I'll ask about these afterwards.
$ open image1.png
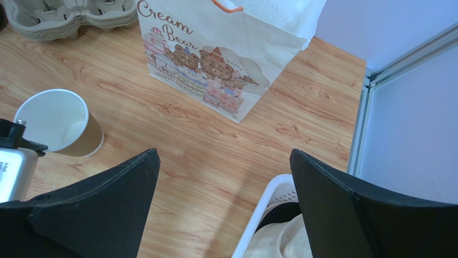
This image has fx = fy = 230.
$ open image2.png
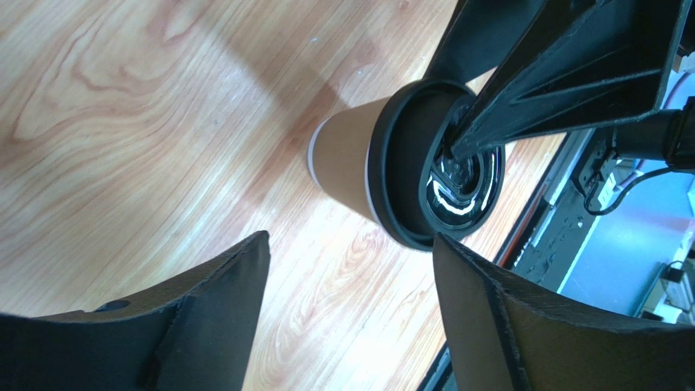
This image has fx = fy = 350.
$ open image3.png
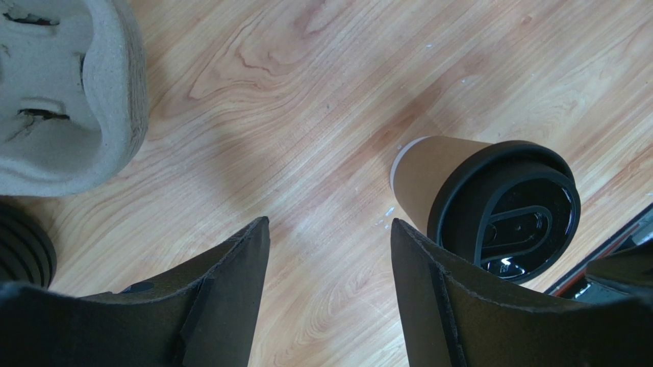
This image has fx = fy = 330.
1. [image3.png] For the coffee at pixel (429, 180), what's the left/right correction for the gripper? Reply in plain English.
Approximately 5.6 cm to the right.
